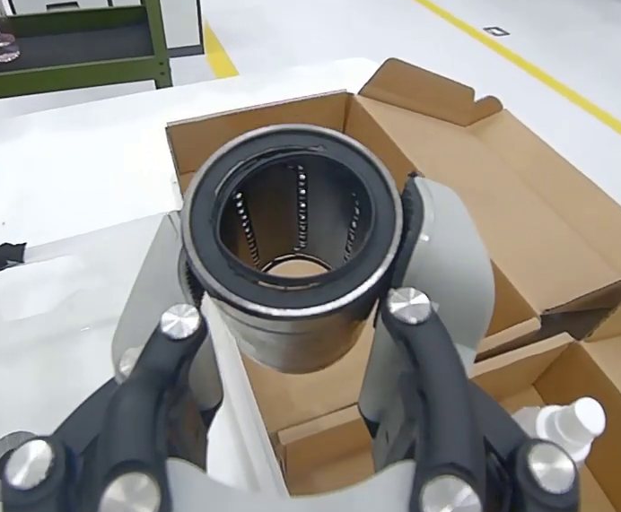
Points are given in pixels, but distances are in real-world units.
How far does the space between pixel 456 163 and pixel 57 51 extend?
3.433 feet

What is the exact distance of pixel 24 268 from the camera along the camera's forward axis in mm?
292

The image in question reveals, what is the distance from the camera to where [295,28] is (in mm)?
2129

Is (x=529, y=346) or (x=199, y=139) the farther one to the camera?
(x=199, y=139)

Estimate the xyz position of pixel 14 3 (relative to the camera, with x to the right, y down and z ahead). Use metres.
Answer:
(-1.246, -1.051, 1.637)

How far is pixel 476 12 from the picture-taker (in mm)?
2492

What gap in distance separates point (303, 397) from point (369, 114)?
0.972ft

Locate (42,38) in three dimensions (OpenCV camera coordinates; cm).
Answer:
(-70.3, -56.4, 103.9)

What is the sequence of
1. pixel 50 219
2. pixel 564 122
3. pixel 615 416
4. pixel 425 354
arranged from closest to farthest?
1. pixel 425 354
2. pixel 615 416
3. pixel 50 219
4. pixel 564 122

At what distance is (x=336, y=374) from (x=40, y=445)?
0.287 m

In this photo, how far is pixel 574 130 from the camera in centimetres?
167.9

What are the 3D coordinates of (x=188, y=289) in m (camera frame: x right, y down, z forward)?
(-0.029, 0.008, 0.102)

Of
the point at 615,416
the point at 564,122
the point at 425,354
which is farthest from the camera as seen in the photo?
the point at 564,122

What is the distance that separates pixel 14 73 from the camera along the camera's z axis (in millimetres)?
851

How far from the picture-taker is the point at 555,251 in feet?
1.310

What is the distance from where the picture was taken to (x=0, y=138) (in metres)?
0.513

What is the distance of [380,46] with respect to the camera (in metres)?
2.069

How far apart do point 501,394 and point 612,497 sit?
0.093 metres

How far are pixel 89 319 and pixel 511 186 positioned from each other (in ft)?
1.450

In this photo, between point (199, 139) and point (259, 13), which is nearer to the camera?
point (199, 139)

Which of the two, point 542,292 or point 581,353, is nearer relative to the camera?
point 581,353

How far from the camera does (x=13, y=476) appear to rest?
69mm

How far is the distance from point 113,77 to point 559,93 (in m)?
1.895
